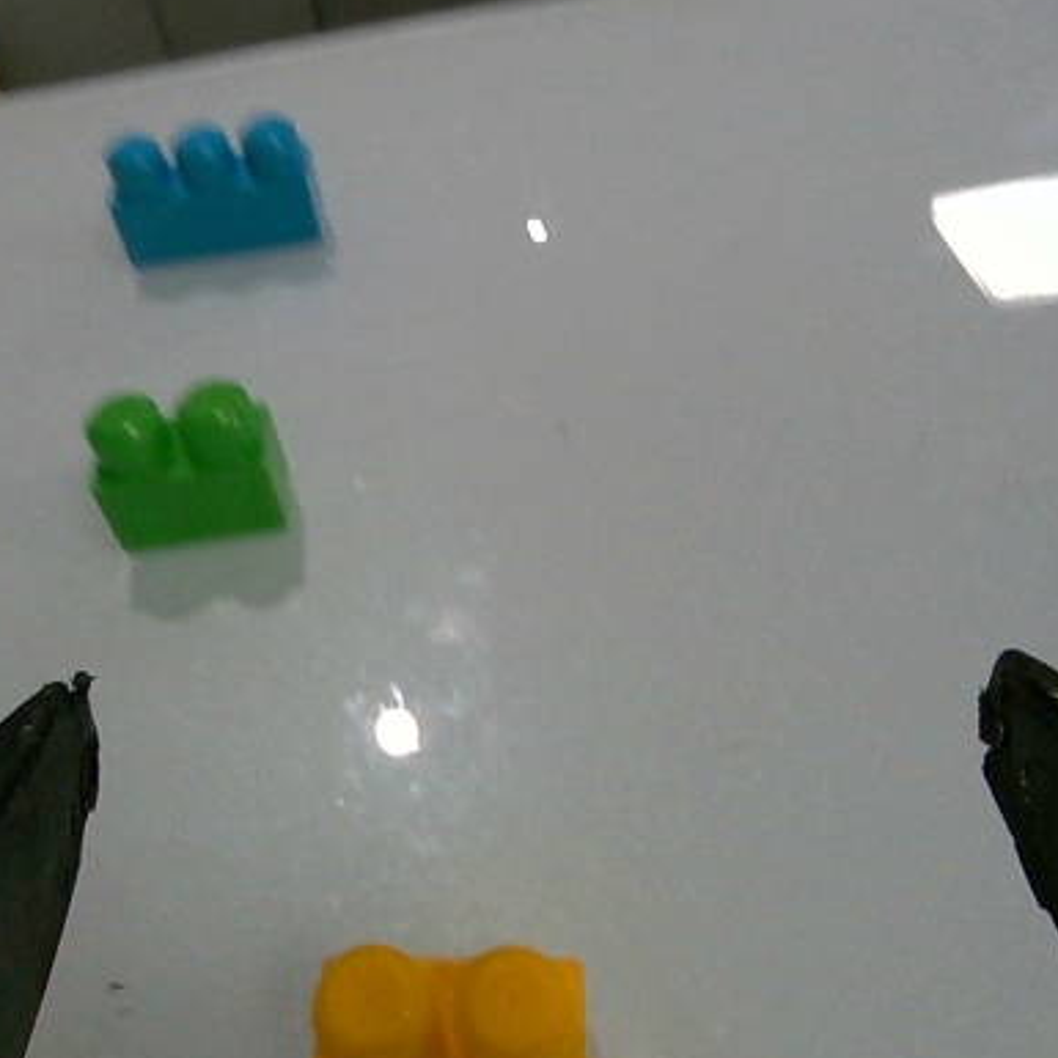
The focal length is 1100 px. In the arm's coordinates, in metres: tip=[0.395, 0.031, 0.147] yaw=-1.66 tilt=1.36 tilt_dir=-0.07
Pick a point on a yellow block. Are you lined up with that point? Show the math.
Yellow block: at (452, 1009)
Where the gripper would land if lowered straight down: below the image
Gap right in the image ≈ -0.015 m
Gap up in the image ≈ 0.035 m
Image right, in the arm's axes = (cos(yaw), sin(yaw)) = (cos(-1.66), sin(-1.66)) = (-0.089, -0.996)
Image up, in the arm's axes = (-sin(yaw), cos(yaw)) = (0.996, -0.089)
Move = gap right × image right + gap up × image up = -0.015 × (-0.089, -0.996) + 0.035 × (0.996, -0.089) = (0.036, 0.012) m
Target = tip + move = (0.395, 0.031) + (0.036, 0.012) = (0.431, 0.043) m
Length of the move = √(0.036² + 0.012²) = 0.038 m
Lined up (within 0.02 m)? 0.038 ≥ 0.02, so no
